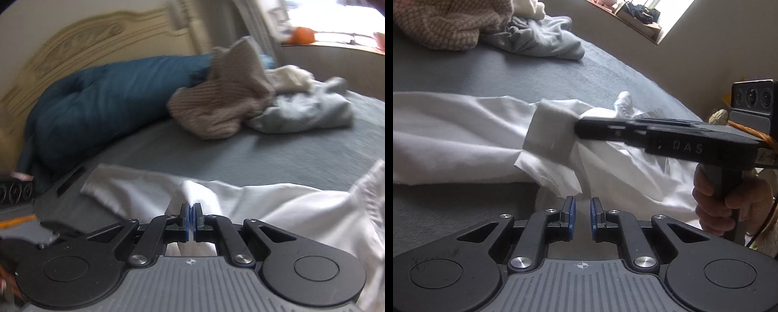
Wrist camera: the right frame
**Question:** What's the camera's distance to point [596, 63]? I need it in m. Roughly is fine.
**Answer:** The depth is 0.59 m.

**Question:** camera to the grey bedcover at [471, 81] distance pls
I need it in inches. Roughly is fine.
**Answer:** About 10 in from the camera.

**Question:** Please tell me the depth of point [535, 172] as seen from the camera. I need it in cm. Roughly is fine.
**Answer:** It's about 15 cm away.

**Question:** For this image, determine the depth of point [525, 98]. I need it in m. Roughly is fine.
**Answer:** About 0.30 m.

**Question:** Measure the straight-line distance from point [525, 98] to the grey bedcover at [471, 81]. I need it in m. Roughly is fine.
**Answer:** Roughly 0.09 m.

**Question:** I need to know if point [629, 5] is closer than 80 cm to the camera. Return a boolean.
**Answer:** false

